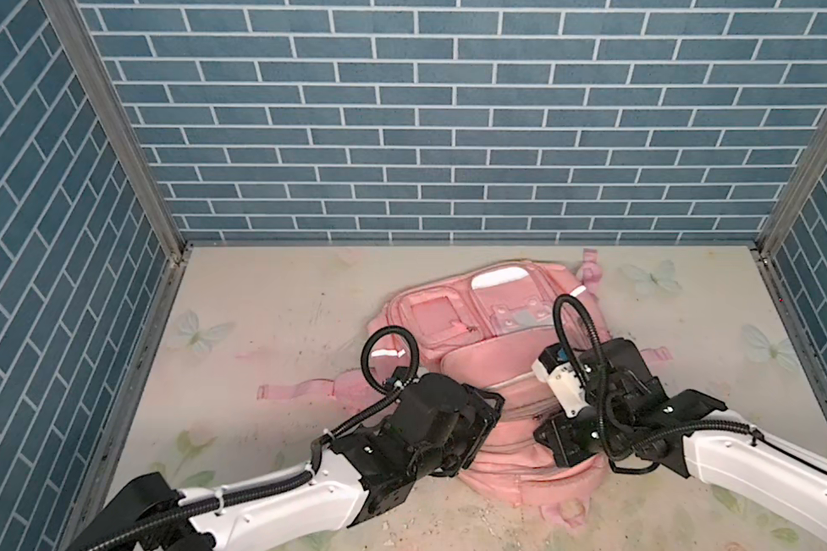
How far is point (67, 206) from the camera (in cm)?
92.9
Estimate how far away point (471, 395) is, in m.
0.772
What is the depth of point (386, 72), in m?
0.984
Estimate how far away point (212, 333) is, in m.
1.102
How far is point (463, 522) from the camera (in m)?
0.889
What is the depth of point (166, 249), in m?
1.249
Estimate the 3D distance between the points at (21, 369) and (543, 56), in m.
0.862
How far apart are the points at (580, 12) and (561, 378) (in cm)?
53.7
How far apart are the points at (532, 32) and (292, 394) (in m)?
0.678
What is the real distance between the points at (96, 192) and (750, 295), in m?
1.159
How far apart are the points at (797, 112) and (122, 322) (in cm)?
121.0
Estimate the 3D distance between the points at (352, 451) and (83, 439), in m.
0.581
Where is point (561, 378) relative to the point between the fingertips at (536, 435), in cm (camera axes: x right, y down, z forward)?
2.3, -8.7, -6.8
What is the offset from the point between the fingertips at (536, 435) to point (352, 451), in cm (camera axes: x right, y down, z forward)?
-21.9, -3.5, -23.6
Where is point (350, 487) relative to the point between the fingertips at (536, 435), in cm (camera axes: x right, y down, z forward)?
-21.4, -1.3, -28.3
